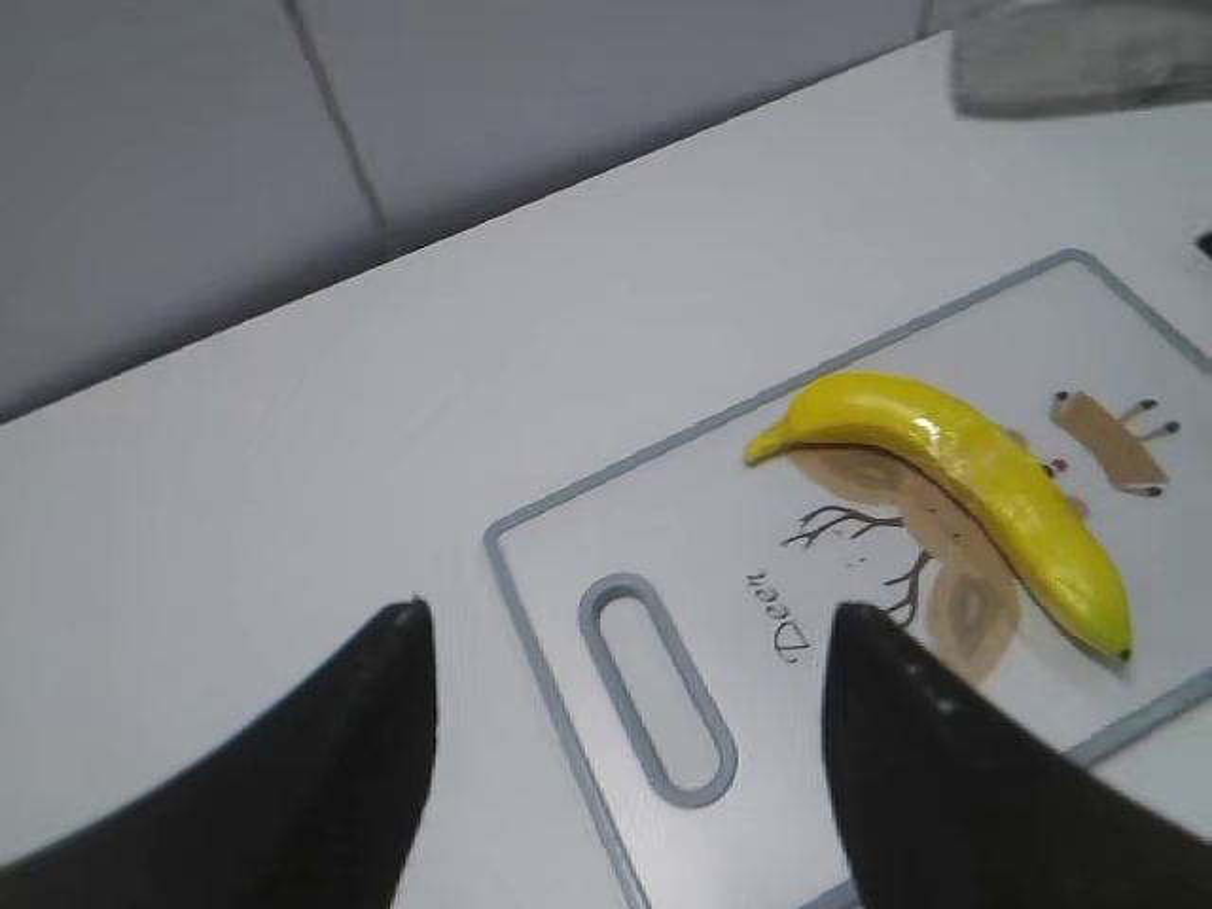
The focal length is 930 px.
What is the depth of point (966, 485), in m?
0.420
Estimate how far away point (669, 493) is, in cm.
47.9
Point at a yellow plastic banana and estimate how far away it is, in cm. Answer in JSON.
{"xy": [906, 417], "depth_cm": 43.9}
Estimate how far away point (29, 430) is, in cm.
59.9
